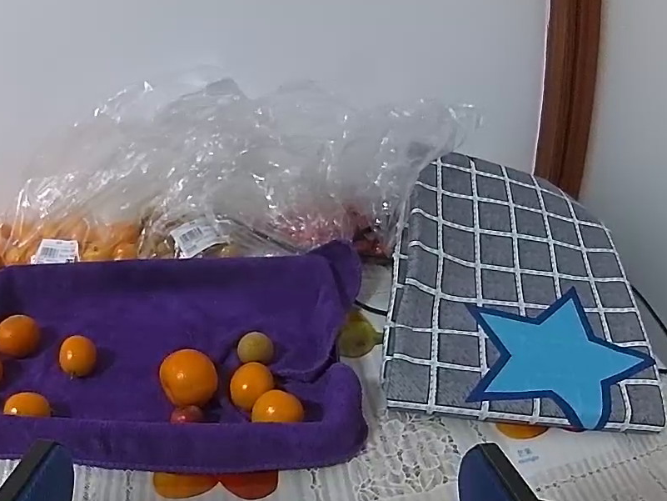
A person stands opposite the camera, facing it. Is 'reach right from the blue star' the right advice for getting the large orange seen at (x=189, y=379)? yes
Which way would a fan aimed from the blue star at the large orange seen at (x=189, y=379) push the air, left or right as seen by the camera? left
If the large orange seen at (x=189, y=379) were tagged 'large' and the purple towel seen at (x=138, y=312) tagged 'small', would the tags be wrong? yes
